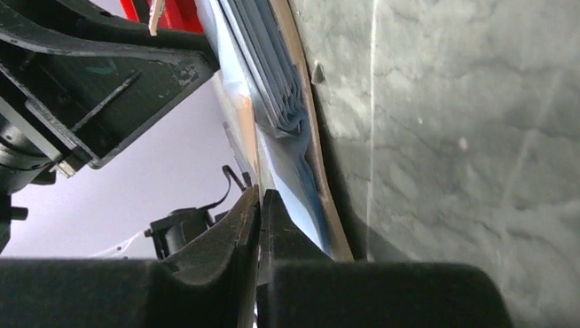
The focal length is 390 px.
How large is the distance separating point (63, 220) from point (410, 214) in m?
0.804

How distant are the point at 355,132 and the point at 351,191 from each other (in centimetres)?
2.8

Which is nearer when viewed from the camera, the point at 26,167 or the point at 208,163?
the point at 26,167

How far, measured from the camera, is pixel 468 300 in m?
0.032

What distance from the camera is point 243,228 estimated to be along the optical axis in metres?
0.101

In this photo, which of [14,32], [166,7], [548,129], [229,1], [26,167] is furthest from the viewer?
[166,7]

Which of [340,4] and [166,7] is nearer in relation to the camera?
[340,4]

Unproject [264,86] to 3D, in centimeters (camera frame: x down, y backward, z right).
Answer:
(-2.4, -11.8, -0.8)

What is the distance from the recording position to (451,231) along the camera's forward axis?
7.0 cm

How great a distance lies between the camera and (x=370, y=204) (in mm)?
106

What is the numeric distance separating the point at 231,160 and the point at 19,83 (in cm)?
64.6

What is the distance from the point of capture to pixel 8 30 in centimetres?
17.1

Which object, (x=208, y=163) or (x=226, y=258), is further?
(x=208, y=163)

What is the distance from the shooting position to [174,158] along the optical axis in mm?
774

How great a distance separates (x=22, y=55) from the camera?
182 millimetres

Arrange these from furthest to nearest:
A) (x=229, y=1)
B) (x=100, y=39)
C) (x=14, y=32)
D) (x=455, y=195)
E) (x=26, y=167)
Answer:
1. (x=26, y=167)
2. (x=100, y=39)
3. (x=14, y=32)
4. (x=229, y=1)
5. (x=455, y=195)

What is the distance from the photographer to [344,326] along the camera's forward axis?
30mm

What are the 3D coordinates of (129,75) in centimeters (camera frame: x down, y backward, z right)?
(-4.4, -18.5, -7.9)

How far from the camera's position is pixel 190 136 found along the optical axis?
0.772m

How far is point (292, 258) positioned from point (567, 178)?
0.052m

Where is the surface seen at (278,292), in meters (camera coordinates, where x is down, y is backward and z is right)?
(0.011, -0.032, -0.001)

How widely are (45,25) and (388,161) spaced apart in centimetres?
21.5

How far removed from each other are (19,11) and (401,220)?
22.6 centimetres
